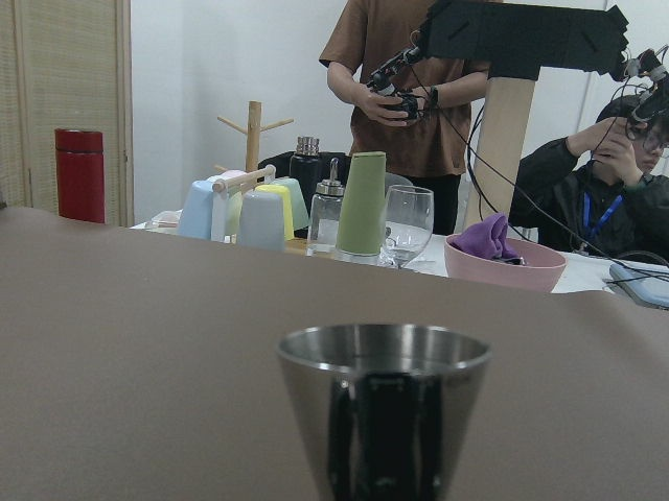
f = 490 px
**Out of pixel column 279, row 409 and pixel column 186, row 246, which is closer in?**
pixel column 279, row 409

**Of pixel column 399, row 472 and pixel column 283, row 245, which is a longer way from the camera?**
pixel column 283, row 245

**Pick the farther one: pixel column 656, row 64 or pixel column 203, row 52.**
pixel column 203, row 52

